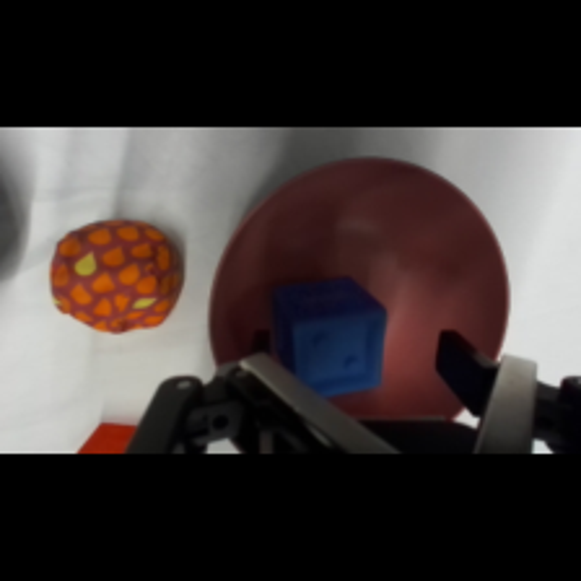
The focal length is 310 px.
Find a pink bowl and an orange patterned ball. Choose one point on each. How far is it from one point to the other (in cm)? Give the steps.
Pink bowl: pixel (403, 234), depth ≈ 21.7 cm
Orange patterned ball: pixel (118, 276), depth ≈ 16.1 cm
Gap across the image ≈ 16.9 cm
Depth gap = 21.7 − 16.1 = 5.6 cm
Total distance = √(gap across the image² + depth gap²) = √(16.9² + 5.6²) = 17.8 cm
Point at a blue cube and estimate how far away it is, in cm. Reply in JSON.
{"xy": [330, 335], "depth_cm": 17.0}
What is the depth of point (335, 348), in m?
0.17
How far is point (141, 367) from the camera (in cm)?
22.3
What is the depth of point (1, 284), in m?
0.20
